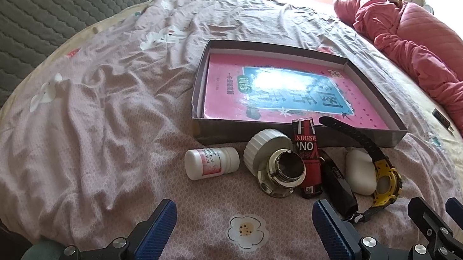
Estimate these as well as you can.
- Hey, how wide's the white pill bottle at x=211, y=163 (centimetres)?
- Around 2.6 centimetres
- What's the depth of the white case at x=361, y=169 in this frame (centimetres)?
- Around 20.6 centimetres
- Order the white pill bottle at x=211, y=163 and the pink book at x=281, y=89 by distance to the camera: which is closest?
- The white pill bottle
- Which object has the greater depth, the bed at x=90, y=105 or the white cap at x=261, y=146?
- The bed
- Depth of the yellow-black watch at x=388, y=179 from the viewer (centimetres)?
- Around 19.2 centimetres
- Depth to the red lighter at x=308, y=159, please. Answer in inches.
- Around 7.3 inches
